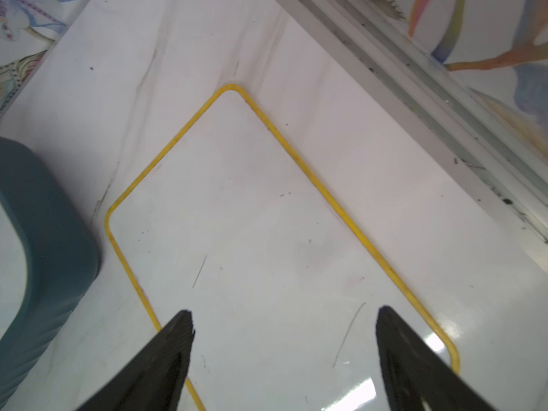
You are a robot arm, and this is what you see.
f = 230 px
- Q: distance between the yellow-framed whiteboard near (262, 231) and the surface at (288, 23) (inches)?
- Approx. 7.8 inches.
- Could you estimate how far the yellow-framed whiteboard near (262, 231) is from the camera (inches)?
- Approx. 8.6 inches.
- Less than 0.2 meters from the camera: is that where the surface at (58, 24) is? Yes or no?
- No.
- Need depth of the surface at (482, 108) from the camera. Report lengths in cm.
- Approx. 19.8 centimeters.
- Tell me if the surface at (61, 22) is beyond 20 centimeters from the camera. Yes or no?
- Yes.
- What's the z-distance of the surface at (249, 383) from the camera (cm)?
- Approx. 21.5 centimeters.
